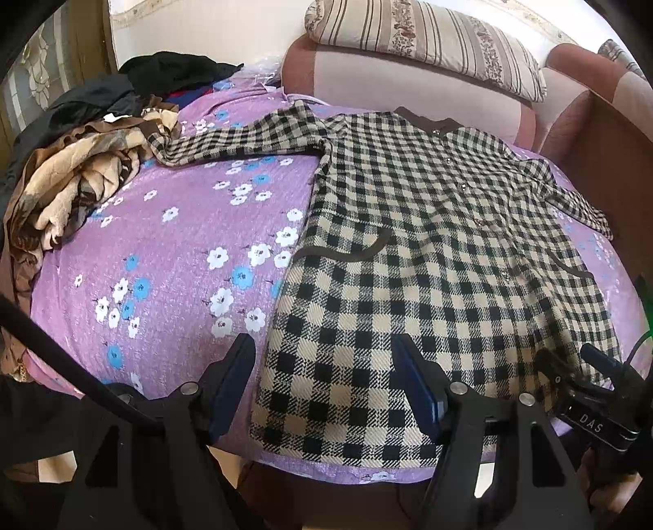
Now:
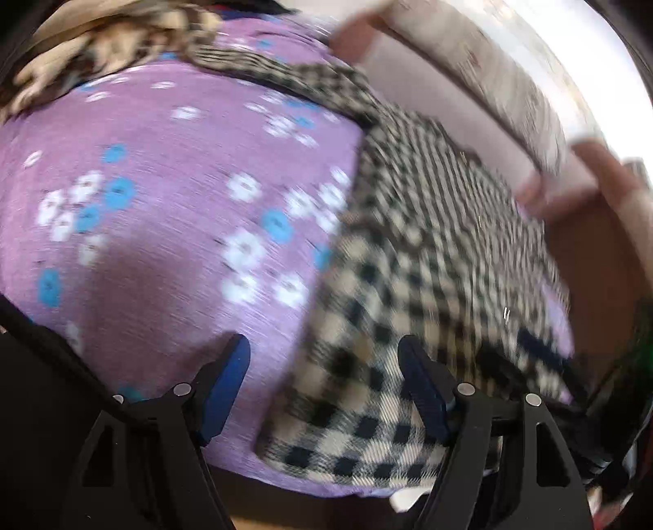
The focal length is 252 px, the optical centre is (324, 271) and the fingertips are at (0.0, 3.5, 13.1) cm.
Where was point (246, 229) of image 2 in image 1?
[221, 287]
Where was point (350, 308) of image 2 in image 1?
[291, 323]
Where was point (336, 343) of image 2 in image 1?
[282, 351]
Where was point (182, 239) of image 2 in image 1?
[183, 306]
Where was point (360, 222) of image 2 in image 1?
[299, 253]
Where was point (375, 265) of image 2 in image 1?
[311, 283]
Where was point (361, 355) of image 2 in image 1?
[304, 355]
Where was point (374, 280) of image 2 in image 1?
[313, 295]
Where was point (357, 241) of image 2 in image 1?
[296, 270]
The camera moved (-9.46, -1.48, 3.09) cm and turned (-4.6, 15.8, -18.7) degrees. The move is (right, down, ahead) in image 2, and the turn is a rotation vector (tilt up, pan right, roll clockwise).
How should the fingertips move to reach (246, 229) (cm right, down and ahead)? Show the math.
In image 1: (221, 287)
Lens distortion: small
Corrected for the turn = (221, 287) rotated by (4.6, -15.8, 18.7) degrees = (132, 215)
Shift in x = 132 − 246 = -114 px
Pixels from centre = 132 − 324 = -192 px
Depth = (focal length × move right − pixels from centre × move ahead) ÷ shift = (252 × (-9.46) − (-192) × 3.09) ÷ (-114) = (-2383.92 − (-593.28)) ÷ (-114) = -1790.64 ÷ (-114) = 15.7 cm
Right of the camera ≈ -5.1 cm
Down from the camera ≈ -2.8 cm
Offset = (right, down, depth) − fingertips = (-5.1, -2.8, 15.7) − (0.0, 3.5, 13.1) = (-5.1, -6.3, 2.6) cm
Between the fingers? no
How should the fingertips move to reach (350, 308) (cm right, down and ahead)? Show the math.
In image 1: (291, 323)
Lens distortion: small
Corrected for the turn = (291, 323) rotated by (4.6, -15.8, 18.7) degrees = (204, 280)
Shift in x = 204 − 350 = -146 px
Pixels from centre = 204 − 324 = -120 px
Depth = (focal length × move right − pixels from centre × move ahead) ÷ shift = (252 × (-9.46) − (-120) × 3.09) ÷ (-146) = (-2383.92 − (-370.8)) ÷ (-146) = -2013.12 ÷ (-146) = 13.8 cm
Right of the camera = (x − centre x) × depth ÷ focal length = (350 − 324) × 13.8 ÷ 252 = 1.4 cm
Down from the camera = (y − centre y) × depth ÷ focal length = (308 − 271) × 13.8 ÷ 252 = 2.0 cm
Offset = (right, down, depth) − fingertips = (1.4, 2.0, 13.8) − (0.0, 3.5, 13.1) = (1.4, -1.5, 0.7) cm
Between the fingers? maybe
